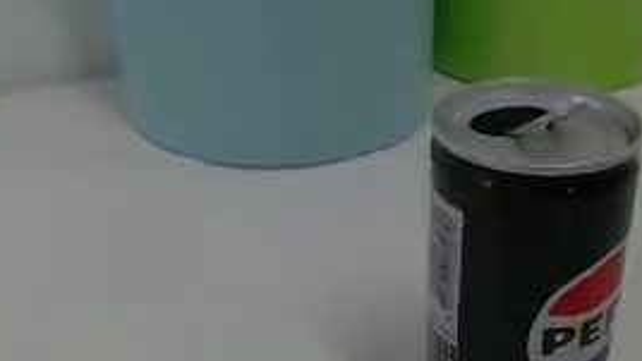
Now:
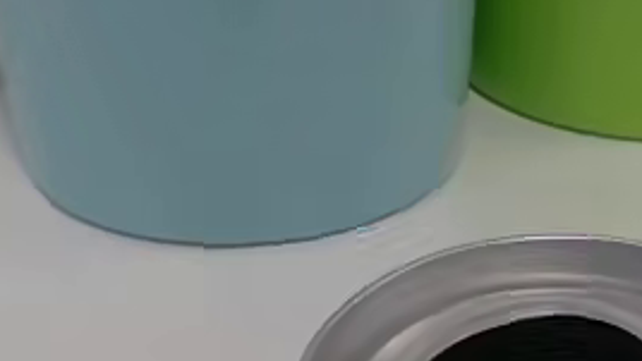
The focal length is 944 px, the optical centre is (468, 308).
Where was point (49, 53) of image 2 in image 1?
[180, 42]
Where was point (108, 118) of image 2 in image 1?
[218, 81]
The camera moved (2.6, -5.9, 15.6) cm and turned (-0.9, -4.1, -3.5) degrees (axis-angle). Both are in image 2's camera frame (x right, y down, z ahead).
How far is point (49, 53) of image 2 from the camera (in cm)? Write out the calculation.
Same point in image 1: (180, 42)
Lens distortion: small
Corrected for the turn = (180, 42) rotated by (0.9, 4.1, 3.5) degrees = (268, 16)
Disparity in x = 268 - 49 = 219 px
Pixels from centre = 268 - 468 = -200 px
Depth = (focal length · move right - pixels from centre · move ahead) / disparity = (944 · 2.6 - (-200) · 15.6) / 219 = (2454.4 - (-3120)) / 219 = 5574.4 / 219 = 25.5 cm
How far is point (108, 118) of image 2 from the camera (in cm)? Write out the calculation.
Same point in image 1: (218, 81)
Lens distortion: small
Corrected for the turn = (218, 81) rotated by (0.9, 4.1, 3.5) degrees = (303, 56)
Disparity in x = 303 - 108 = 195 px
Pixels from centre = 303 - 468 = -165 px
Depth = (focal length · move right - pixels from centre · move ahead) / disparity = (944 · 2.6 - (-165) · 15.6) / 195 = (2454.4 - (-2574)) / 195 = 5028.4 / 195 = 25.8 cm
